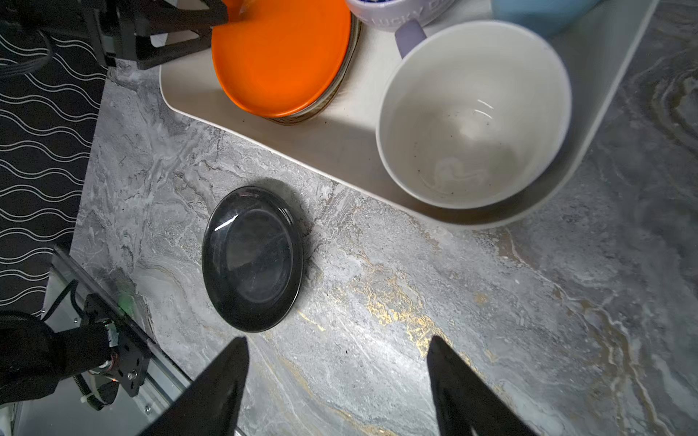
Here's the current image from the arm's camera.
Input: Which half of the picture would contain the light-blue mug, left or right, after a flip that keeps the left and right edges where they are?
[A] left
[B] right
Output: [B]
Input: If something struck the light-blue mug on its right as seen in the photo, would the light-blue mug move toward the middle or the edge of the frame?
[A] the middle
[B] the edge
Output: [A]
